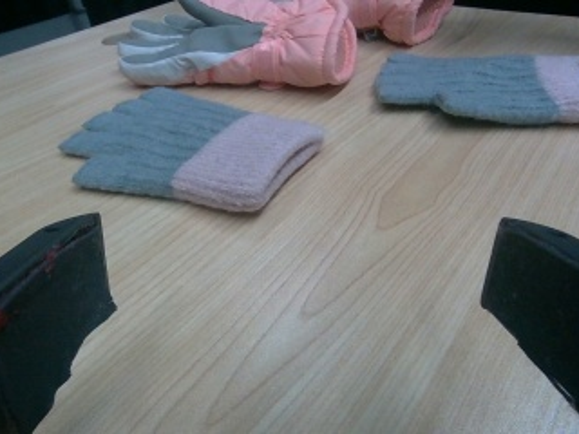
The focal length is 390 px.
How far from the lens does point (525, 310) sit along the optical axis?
83mm

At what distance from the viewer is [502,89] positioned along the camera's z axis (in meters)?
0.255

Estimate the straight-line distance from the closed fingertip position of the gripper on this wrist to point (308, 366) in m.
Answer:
0.048

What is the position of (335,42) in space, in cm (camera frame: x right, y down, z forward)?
(3.1, -11.9, 27.0)

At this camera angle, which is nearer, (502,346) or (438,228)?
(502,346)

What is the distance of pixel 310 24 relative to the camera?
0.912 ft

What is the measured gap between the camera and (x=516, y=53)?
1.110 feet

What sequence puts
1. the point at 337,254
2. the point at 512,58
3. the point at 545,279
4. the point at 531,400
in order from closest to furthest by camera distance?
1. the point at 545,279
2. the point at 531,400
3. the point at 337,254
4. the point at 512,58

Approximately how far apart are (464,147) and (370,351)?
0.147 m

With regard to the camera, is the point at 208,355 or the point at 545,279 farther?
the point at 208,355

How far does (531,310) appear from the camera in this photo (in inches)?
3.23

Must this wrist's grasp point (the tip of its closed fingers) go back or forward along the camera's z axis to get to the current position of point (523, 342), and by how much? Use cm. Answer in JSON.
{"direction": "back", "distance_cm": 2.9}

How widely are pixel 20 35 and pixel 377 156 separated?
5.461 ft

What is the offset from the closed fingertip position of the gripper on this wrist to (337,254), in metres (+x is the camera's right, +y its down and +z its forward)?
(0.020, 0.009, 0.059)

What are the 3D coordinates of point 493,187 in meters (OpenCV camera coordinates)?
(0.101, -0.015, 0.204)

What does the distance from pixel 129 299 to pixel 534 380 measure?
5.79 inches

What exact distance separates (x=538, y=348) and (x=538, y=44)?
1.180ft

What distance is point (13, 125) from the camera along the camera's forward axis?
284 millimetres

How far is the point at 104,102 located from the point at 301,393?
11.08 inches

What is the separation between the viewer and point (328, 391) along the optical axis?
12.8 cm

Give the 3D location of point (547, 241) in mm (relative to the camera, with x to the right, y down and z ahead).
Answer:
(49, 5, 79)

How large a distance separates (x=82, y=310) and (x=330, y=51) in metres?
0.241

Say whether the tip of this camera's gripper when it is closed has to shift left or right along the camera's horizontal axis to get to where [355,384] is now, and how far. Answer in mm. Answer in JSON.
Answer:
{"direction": "right", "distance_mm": 21}

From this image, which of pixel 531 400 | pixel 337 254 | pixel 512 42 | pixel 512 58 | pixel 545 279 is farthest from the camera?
pixel 512 42

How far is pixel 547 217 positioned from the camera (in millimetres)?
186

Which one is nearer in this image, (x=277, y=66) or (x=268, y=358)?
(x=268, y=358)

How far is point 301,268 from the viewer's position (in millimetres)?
168
